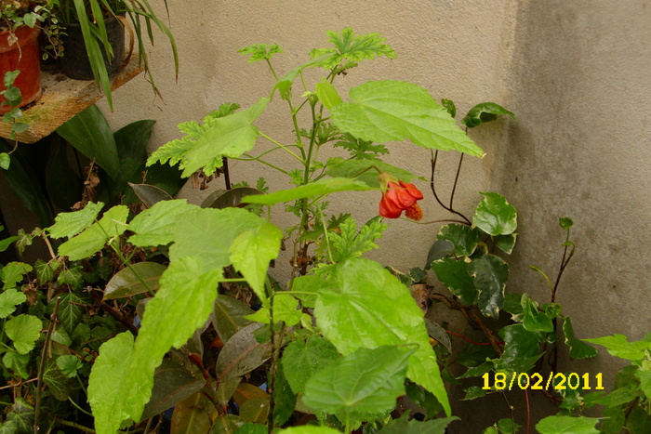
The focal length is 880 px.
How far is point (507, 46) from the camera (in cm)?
104.5
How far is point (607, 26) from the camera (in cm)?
95.7
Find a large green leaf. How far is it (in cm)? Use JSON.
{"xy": [376, 318], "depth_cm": 68.6}
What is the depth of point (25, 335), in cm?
106.8
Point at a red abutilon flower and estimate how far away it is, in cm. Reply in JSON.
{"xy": [399, 198], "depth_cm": 75.0}
